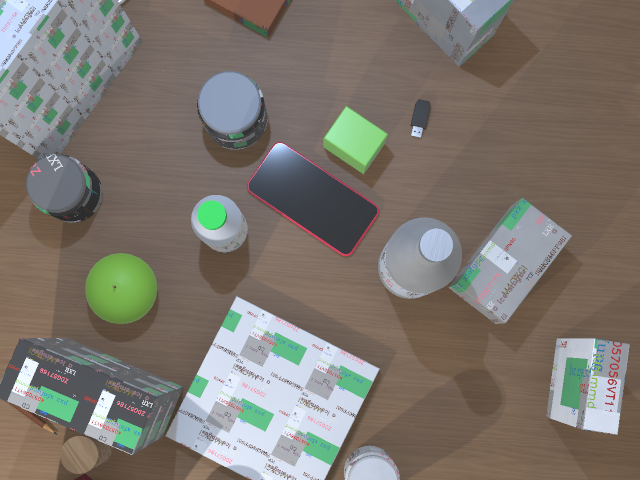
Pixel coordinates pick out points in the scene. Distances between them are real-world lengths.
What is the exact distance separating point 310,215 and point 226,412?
249 mm

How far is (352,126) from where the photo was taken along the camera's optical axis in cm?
124.3

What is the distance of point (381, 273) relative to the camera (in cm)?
124.2

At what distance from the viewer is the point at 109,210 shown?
51.10 inches

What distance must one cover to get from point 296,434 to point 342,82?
0.420 m

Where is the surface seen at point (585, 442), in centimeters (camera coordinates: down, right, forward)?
(23.6, 31.0, 127.2)

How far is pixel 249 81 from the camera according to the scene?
1.212m

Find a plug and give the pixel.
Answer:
(420, 117)

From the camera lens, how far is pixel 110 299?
3.988 ft

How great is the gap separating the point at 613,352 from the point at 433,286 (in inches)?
7.69

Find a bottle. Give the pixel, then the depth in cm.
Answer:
(420, 258), 102.7 cm

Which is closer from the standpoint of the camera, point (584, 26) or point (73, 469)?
point (73, 469)

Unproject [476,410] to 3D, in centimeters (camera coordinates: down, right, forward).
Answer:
(19.9, 18.3, 127.6)

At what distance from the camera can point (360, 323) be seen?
4.217 feet

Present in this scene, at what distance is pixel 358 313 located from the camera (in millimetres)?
1286

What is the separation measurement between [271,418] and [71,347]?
0.791ft

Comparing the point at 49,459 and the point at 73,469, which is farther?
the point at 49,459

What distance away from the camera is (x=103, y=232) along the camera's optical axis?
51.01 inches

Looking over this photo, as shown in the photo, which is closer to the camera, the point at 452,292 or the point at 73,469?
the point at 73,469
